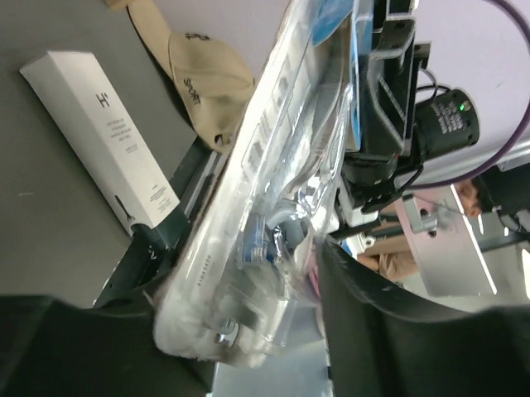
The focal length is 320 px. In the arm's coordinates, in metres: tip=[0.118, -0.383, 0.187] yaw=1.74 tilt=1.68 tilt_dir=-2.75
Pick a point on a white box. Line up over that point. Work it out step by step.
White box: at (70, 83)
Going straight down, the gripper lands at: (21, 335)
Offset right in the picture ≈ -0.103 m (measured in the arm's xy plane; from this camera angle, the point appears right of the landing spot)
Offset up in the picture ≈ 0.153 m
Picture right, in the arm's axes = (cos(yaw), sin(yaw)) = (cos(1.74), sin(1.74)) = (-0.168, 0.986)
Picture up, in the arm's axes = (-sin(yaw), cos(yaw)) = (-0.986, -0.168)
Move = offset right * picture right + offset up * picture up = -0.103 * (-0.168, 0.986) + 0.153 * (-0.986, -0.168) = (-0.134, -0.127) m
Target = tip + move = (0.118, -0.383) + (-0.134, -0.127) = (-0.016, -0.510) m
Length of the move = sqrt((-0.134)^2 + (-0.127)^2) = 0.185 m
Already lined up (within 0.02 m)? 0.185 >= 0.02, so no
